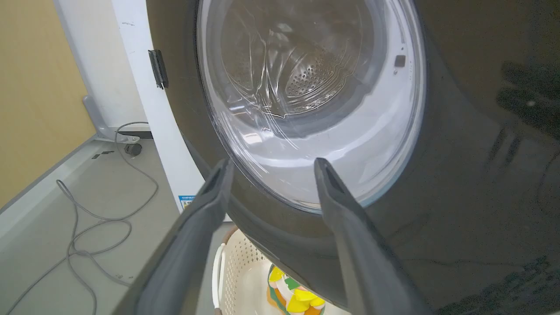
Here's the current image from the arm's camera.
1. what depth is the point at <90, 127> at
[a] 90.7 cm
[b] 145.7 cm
a
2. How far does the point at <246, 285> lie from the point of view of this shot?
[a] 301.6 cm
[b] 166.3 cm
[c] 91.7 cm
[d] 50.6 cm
d
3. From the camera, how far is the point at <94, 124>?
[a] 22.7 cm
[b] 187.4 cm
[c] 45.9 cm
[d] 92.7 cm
d
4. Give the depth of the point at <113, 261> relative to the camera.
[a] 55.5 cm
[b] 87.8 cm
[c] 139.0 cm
a
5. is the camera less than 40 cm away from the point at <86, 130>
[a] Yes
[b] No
b
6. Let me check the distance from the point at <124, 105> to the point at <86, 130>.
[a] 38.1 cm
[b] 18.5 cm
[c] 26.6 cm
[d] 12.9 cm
b
